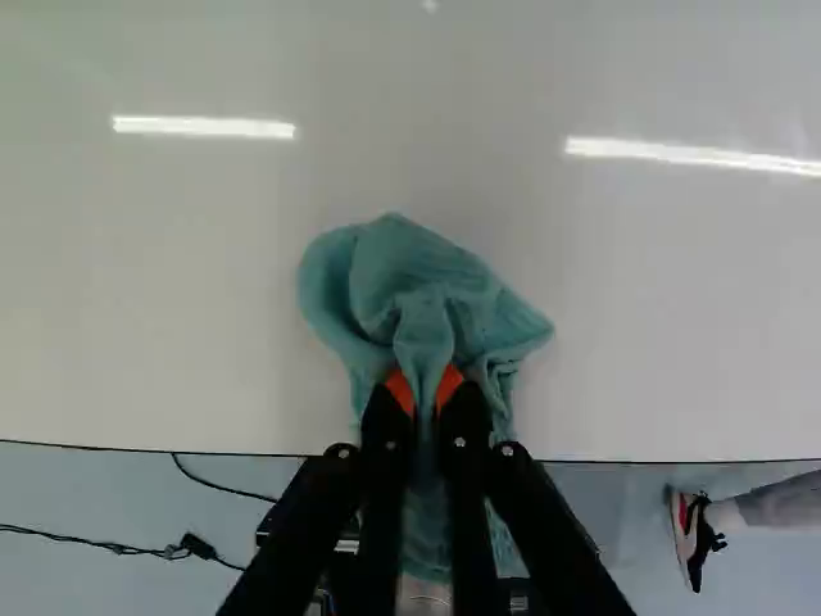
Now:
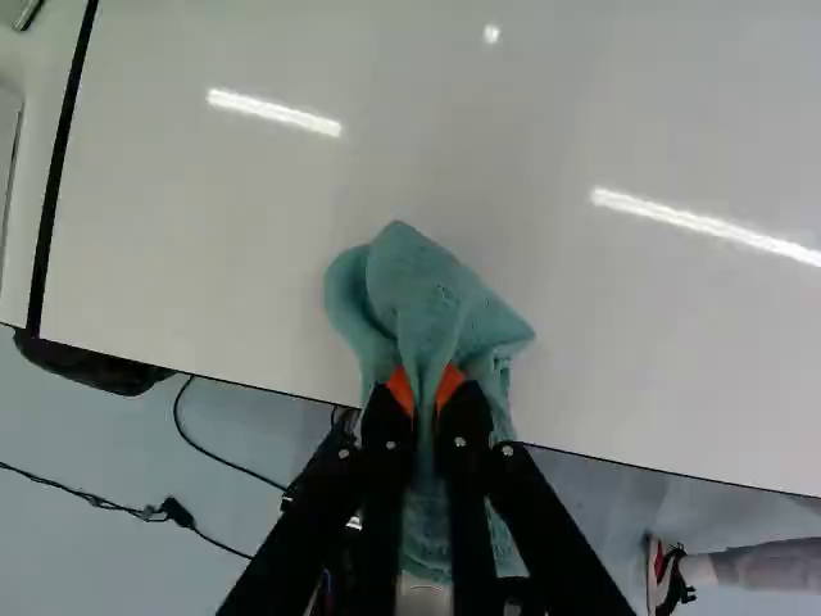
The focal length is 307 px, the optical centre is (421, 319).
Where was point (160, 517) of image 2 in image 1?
[182, 554]
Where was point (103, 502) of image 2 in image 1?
[126, 549]
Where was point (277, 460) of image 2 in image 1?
[276, 477]
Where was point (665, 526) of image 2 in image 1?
[684, 477]
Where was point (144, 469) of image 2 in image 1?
[155, 510]
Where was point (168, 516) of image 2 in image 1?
[190, 551]
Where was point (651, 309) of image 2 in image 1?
[561, 277]
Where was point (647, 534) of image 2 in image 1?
[667, 487]
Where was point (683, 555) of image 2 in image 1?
[707, 502]
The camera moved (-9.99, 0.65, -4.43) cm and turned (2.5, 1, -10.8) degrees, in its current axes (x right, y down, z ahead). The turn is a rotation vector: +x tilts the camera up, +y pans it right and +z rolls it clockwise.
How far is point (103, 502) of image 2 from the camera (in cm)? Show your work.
In image 1: (126, 549)
Lens distortion: too large to triangulate
Estimated depth ≈ 107.7 cm
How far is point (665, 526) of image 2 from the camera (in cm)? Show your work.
In image 1: (684, 477)
Lens distortion: small
With the camera's turn undone = (684, 477) rotated by (-2.5, -1, 10.8) degrees = (646, 539)
Shift in x = 646 - 665 = -19 px
Pixels from centre = 646 - 421 = 225 px
Depth = (focal length × move right - pixels from centre × move ahead) / shift = (307 × (-9.99) - 225 × (-4.43)) / (-19) = (-3066.93 - (-996.75)) / (-19) = -2070.18 / (-19) = 109.0 cm
